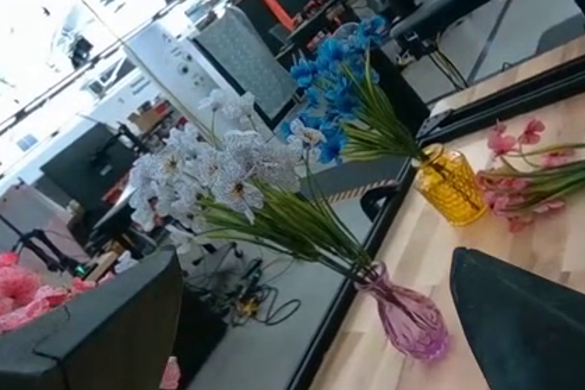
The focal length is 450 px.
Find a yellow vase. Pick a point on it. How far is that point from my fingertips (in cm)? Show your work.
Where the fingertips would meet: pixel (319, 266), depth ≈ 11.0 cm
Yellow vase: pixel (446, 185), depth ≈ 56.9 cm
Forward = object depth − fingertip depth = 56.9 − 11.0 = 45.9 cm
Right of the fingertips ≈ 20.2 cm
Down from the fingertips ≈ -2.2 cm
Distance = √(forward² + right² + down²) = √(45.9² + 20.2² + (-2.2)²) = 50.2 cm
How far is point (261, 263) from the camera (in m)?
3.344
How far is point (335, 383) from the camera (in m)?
0.529
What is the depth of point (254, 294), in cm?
304.1
